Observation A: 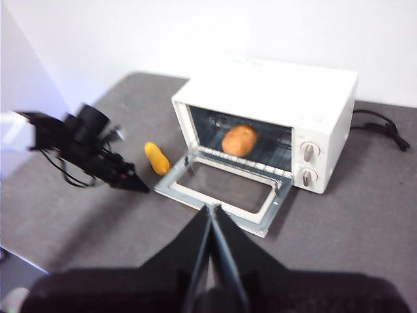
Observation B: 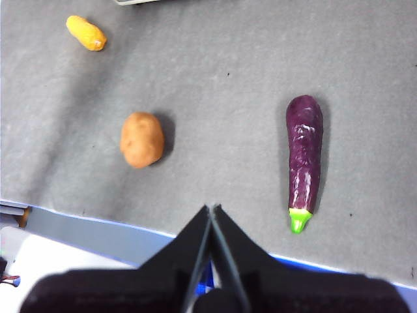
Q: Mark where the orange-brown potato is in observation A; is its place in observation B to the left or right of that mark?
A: left
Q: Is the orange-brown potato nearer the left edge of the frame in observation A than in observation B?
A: no
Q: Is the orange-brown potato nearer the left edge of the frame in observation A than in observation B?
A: no
